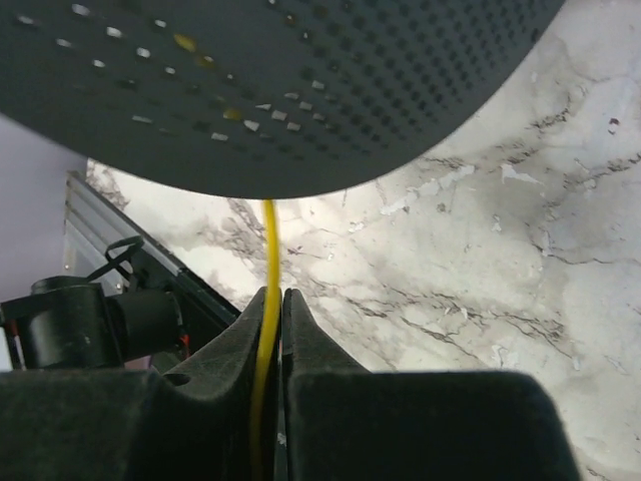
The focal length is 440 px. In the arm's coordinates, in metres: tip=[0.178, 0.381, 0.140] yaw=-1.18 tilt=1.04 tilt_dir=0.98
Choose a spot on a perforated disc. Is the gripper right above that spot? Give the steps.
Perforated disc: pixel (255, 99)
Going straight down, the gripper lands at: (446, 264)
Error right in the picture ≈ 0.048 m (as if seen from straight overhead; perspective puts the point's pixel left of the landing spot)
Error up in the picture ≈ 0.049 m
Picture right, in the arm's axes = (cos(yaw), sin(yaw)) = (cos(-1.18), sin(-1.18)) = (0.381, -0.925)
Picture up, in the arm's axes = (-sin(yaw), cos(yaw)) = (0.925, 0.381)
Move = error right × picture right + error up × picture up = 0.048 × (0.381, -0.925) + 0.049 × (0.925, 0.381) = (0.064, -0.026) m
Target = tip + move = (0.178, 0.381) + (0.064, -0.026) = (0.242, 0.355) m
Distance to move = √(0.064² + (-0.026)²) = 0.069 m
Lined up (within 0.02 m)? 0.069 ≥ 0.02, so no
